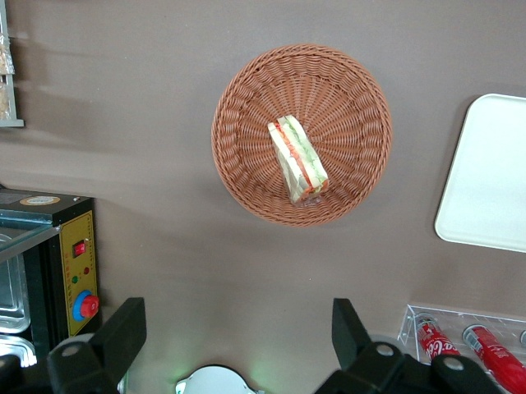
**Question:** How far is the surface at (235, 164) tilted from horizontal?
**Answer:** Approximately 54 degrees

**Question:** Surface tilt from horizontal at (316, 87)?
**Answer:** Approximately 2 degrees

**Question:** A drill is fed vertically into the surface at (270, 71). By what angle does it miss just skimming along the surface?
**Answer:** Approximately 34 degrees

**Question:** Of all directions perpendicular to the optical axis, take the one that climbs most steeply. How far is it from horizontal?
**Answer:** Approximately 15 degrees

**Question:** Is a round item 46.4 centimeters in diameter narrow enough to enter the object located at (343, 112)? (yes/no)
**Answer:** No

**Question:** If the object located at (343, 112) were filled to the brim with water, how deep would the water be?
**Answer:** Approximately 4.5 centimeters

